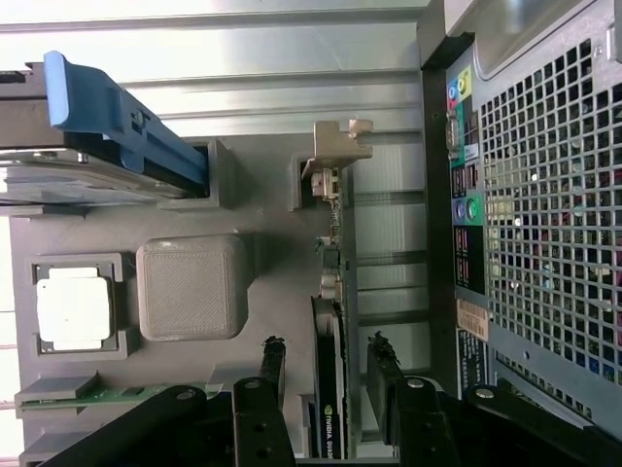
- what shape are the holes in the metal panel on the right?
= they're small squares laid out in a grid.
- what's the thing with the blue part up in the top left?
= it looks like a hard drive in a blue plastic caddy.
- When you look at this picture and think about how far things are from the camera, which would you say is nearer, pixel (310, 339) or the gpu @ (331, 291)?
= gpu @ (331, 291)
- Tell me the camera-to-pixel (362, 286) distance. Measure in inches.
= 10.0
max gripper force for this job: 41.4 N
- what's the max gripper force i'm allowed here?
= the max gripper force is 41.4 N.
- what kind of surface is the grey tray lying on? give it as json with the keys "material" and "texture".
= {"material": "metal", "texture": "ridged"}
